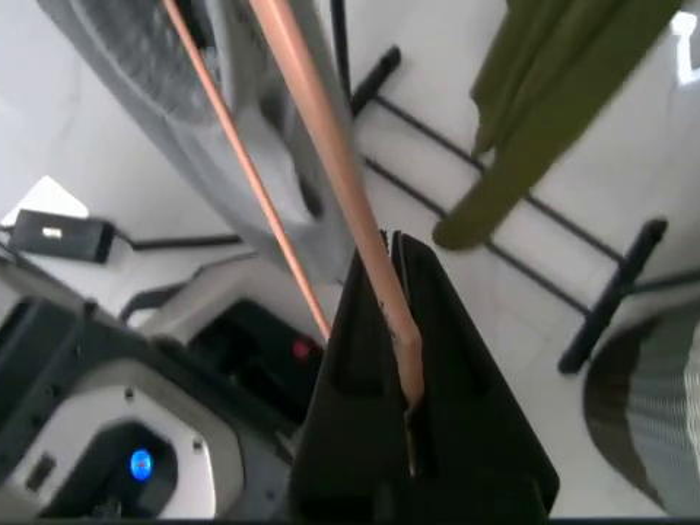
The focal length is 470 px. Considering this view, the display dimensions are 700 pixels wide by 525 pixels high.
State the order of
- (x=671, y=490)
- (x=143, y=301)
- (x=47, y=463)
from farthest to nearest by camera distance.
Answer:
(x=143, y=301) → (x=671, y=490) → (x=47, y=463)

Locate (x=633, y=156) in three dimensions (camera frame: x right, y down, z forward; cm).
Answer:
(65.5, -24.5, 107.2)

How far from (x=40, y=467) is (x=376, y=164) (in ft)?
2.938

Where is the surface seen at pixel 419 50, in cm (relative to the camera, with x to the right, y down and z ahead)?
(16.9, -51.8, 114.0)

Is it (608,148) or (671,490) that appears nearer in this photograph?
(671,490)

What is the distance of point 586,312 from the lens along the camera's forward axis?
1.003 m

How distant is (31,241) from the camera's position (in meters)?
1.023

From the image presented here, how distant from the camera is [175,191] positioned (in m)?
1.079

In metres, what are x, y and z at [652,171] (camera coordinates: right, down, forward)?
(0.694, -0.210, 1.064)

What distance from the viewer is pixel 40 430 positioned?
0.344 meters

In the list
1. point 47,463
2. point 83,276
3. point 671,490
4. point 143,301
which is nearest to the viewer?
point 47,463

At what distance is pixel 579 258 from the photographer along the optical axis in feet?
3.382

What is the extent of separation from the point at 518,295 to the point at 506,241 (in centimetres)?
12.2

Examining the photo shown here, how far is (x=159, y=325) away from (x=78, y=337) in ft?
1.456

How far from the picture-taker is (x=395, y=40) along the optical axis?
1149 mm

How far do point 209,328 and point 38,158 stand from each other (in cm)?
66.9

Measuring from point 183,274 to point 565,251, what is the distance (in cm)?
85.0

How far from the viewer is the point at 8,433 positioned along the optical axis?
1.147 ft

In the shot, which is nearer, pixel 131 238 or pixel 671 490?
pixel 671 490

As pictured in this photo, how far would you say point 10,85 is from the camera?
1.127 m

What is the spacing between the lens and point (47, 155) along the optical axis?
1.098 metres

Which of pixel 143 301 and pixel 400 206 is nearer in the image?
pixel 143 301

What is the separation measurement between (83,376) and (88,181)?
2.907ft
